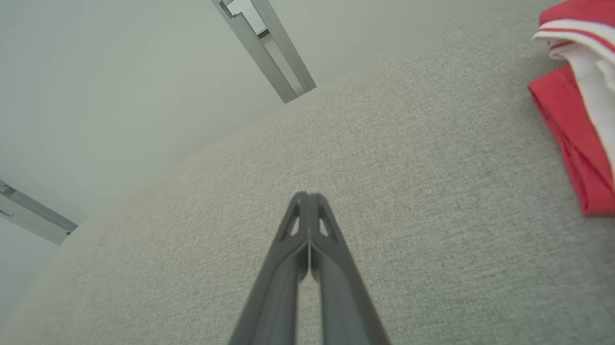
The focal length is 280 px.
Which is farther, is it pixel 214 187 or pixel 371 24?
pixel 371 24

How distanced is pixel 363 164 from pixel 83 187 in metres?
1.027

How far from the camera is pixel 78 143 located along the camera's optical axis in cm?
75.9

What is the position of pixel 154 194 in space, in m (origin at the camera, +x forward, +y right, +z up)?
(0.413, -0.237, -0.034)

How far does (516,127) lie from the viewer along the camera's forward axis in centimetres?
17.6

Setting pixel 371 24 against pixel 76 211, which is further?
pixel 76 211

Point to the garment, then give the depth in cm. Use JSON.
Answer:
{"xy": [600, 90], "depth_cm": 13.3}

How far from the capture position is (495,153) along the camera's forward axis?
170 mm

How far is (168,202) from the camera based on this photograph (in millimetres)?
361

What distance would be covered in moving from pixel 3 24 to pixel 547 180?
3.108ft

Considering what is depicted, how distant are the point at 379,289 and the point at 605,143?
13.0 centimetres

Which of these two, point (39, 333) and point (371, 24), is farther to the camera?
point (371, 24)

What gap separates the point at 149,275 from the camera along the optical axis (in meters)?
0.269

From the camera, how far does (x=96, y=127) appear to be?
2.387ft

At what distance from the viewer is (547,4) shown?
0.819 feet

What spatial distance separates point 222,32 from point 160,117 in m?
0.292

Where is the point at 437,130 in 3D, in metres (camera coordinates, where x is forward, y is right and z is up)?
(0.205, 0.096, 0.031)

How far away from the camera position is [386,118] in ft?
0.800
